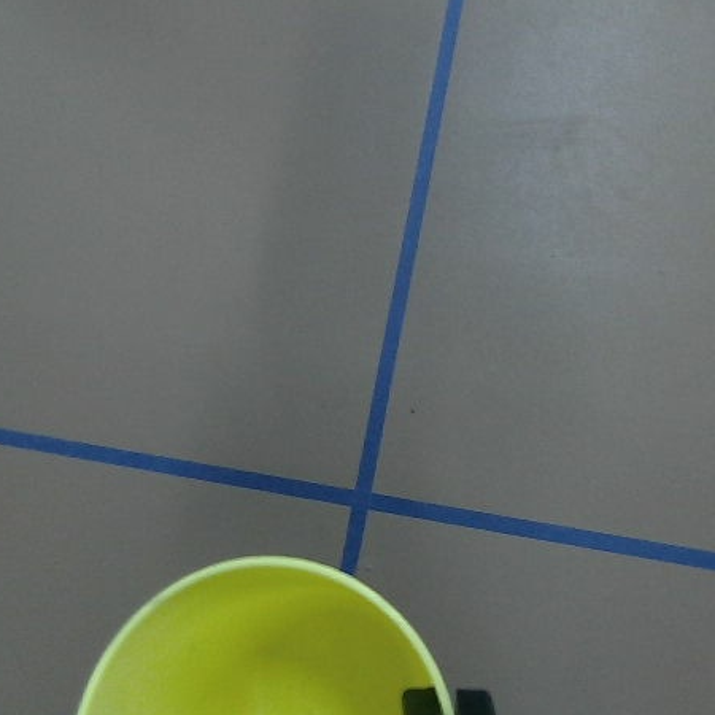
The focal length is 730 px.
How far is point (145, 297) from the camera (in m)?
0.47
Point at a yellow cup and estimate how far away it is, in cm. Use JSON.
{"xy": [255, 637], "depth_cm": 20.5}
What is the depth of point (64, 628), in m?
0.43
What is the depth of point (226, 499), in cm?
44.4
